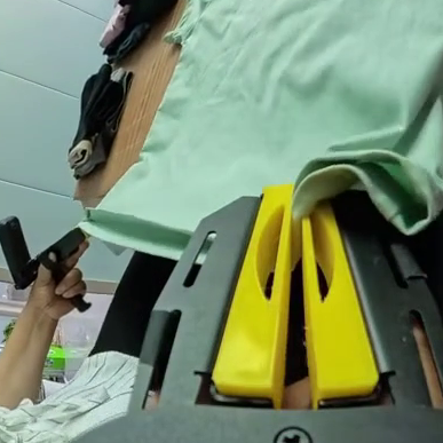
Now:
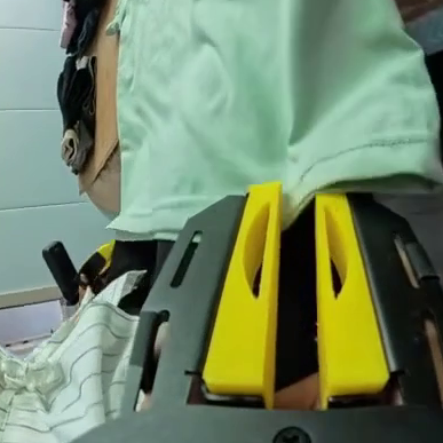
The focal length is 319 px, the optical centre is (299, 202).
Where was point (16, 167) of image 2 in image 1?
[16, 140]
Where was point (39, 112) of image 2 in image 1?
[59, 95]
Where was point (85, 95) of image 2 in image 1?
[111, 111]
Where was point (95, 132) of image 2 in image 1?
[112, 148]
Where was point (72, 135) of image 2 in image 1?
[87, 146]
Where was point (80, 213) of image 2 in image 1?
[60, 205]
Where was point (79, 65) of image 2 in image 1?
[114, 76]
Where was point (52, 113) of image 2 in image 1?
[71, 101]
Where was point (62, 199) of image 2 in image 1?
[50, 187]
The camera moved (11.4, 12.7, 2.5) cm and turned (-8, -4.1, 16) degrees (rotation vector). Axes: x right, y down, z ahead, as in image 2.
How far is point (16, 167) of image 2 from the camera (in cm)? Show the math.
Same point in image 1: (16, 140)
Lens distortion: too large to triangulate
Depth ~ 180.2 cm
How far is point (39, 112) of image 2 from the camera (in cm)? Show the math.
Same point in image 1: (59, 95)
Lens distortion: too large to triangulate
Depth ~ 195.0 cm
